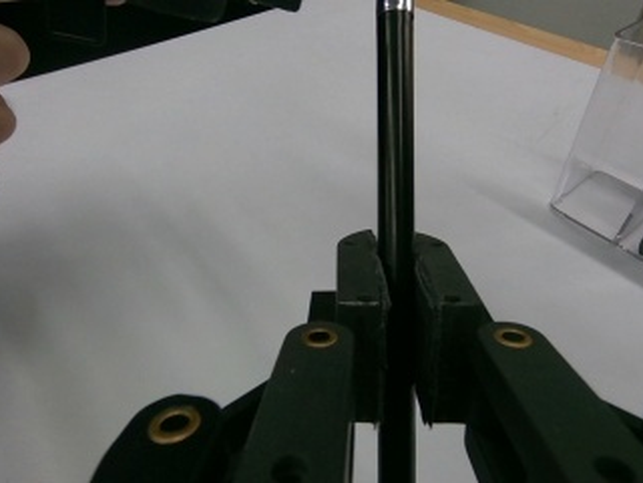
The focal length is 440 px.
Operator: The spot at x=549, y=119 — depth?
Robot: 32.1 centimeters
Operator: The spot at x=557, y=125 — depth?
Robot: 31.5 centimeters
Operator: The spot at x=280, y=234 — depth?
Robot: 25.6 centimeters
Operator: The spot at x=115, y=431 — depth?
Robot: 18.2 centimeters
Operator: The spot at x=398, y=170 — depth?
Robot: 7.6 centimeters
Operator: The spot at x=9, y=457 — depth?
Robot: 17.8 centimeters
